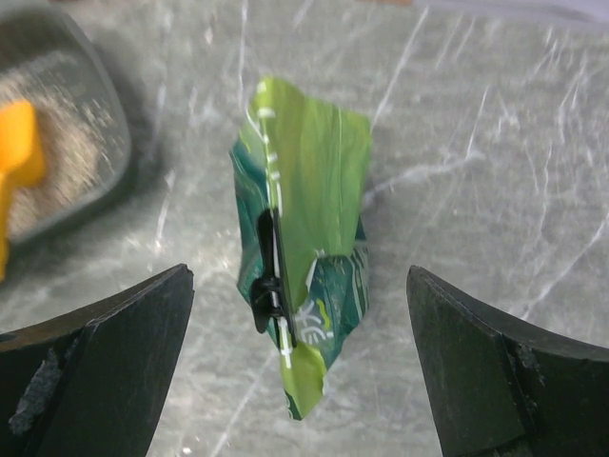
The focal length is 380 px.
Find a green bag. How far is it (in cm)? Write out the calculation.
Position in the image: (301, 149)
Endpoints: (296, 418), (302, 93)
Span in pixels = √((302 - 296)² + (418 - 93)²) = 325 px
Physical span ≈ 22.5 cm
Distance from the camera = focal length · physical span / span in pixels = 380 · 22.5 / 325 = 26.3 cm
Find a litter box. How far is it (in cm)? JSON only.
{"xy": [49, 61], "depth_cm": 46.8}
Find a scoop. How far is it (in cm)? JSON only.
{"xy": [22, 159], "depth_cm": 39.1}
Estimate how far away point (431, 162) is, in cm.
44.4
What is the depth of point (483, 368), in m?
0.08
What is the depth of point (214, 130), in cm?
45.3
